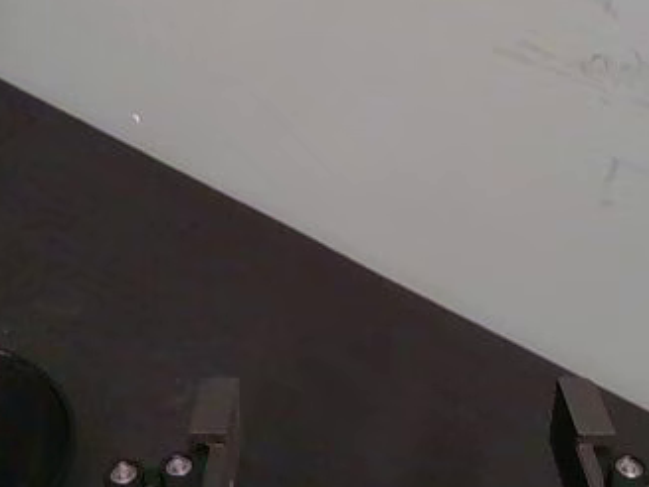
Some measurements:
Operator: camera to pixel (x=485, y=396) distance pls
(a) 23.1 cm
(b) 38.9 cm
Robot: (b) 38.9 cm
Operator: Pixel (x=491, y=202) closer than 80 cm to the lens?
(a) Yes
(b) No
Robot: (a) Yes
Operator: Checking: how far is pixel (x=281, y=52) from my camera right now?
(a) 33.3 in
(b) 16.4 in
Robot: (b) 16.4 in
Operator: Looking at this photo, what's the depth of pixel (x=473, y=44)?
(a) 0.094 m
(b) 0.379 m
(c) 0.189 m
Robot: (b) 0.379 m
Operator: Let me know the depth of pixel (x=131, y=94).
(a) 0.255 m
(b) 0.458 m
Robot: (b) 0.458 m
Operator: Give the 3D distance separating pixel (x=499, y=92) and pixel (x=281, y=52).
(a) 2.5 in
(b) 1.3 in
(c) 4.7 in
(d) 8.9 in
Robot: (c) 4.7 in
